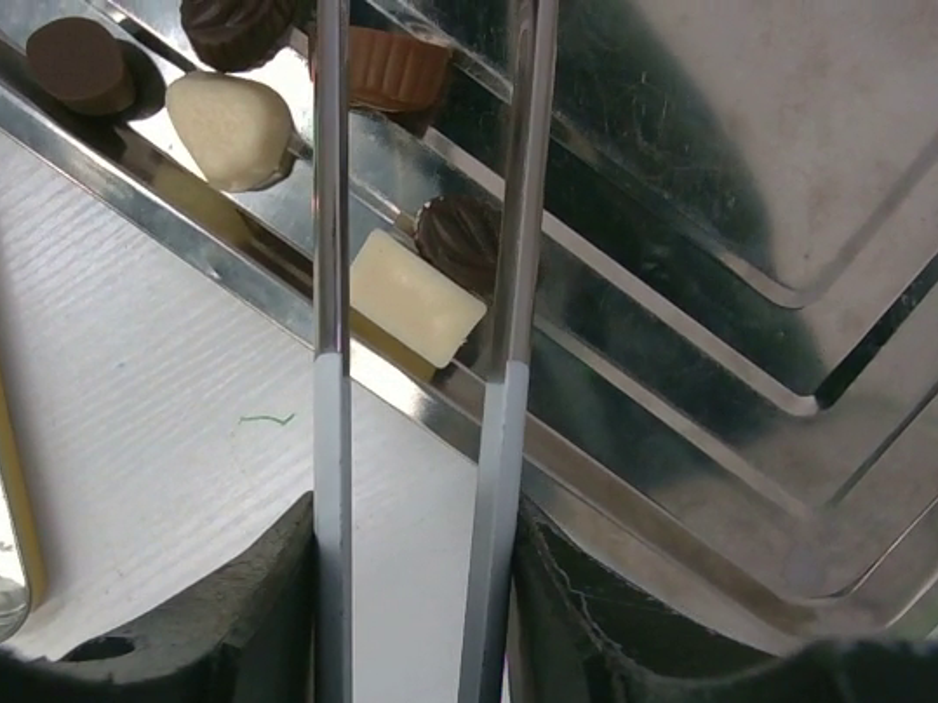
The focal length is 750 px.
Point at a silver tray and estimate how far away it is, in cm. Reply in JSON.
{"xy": [848, 334], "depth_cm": 20.8}
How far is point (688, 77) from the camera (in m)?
0.196
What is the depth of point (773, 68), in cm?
19.4
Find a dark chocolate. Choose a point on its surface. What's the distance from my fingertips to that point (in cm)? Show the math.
Where the fingertips would meet: at (414, 505), depth: about 15.0 cm
Dark chocolate: at (460, 221), depth: about 19.5 cm
Ahead = object depth - fingertip depth = 19.5 - 15.0 = 4.5 cm
Right of the fingertips: about 1.1 cm
Down from the fingertips: about -6.8 cm
Straight-line distance = sqrt(ahead^2 + right^2 + down^2) = sqrt(4.5^2 + 1.1^2 + (-6.8)^2) = 8.2 cm
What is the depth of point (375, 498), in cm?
22.8
